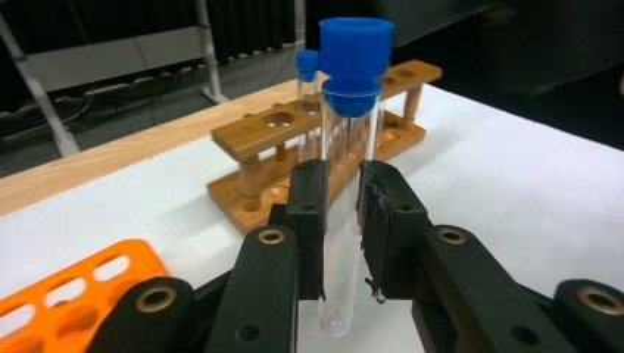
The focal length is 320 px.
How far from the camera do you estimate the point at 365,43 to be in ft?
0.185

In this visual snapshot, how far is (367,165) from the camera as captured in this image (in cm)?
7.5

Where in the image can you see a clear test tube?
(343, 221)

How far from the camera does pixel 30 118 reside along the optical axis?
63.16 inches

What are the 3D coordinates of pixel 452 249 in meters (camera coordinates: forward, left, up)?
(0.064, -0.028, -0.015)

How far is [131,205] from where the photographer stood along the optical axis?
0.282 meters

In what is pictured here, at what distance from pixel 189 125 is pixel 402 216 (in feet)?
1.352

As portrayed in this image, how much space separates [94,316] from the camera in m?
0.154

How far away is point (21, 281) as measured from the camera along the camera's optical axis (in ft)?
0.726

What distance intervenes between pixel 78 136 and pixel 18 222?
5.009 ft

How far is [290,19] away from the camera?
8.176 feet

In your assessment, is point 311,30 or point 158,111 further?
point 158,111

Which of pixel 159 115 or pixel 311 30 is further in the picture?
pixel 159 115

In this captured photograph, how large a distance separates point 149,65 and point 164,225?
5.088ft

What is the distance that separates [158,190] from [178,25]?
1979 millimetres

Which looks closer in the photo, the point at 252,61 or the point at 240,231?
the point at 240,231

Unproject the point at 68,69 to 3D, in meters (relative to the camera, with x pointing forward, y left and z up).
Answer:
(1.328, 1.022, 0.451)

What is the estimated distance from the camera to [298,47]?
2.588 m

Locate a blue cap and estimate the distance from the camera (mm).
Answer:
[355, 56], 57 mm
